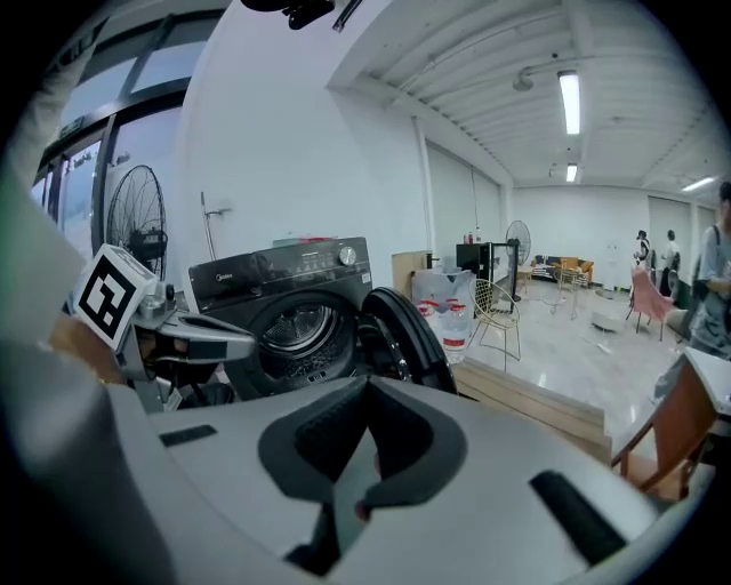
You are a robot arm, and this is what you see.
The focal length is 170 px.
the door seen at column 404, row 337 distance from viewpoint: 31.3 cm.
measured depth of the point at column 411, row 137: 165.3 cm.
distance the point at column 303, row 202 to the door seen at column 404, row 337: 128.1 cm.
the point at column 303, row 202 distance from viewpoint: 117.9 cm.
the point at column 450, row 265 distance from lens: 263.9 cm.
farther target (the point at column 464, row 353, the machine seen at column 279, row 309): The point at column 464, row 353.
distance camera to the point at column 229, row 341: 14.7 cm.
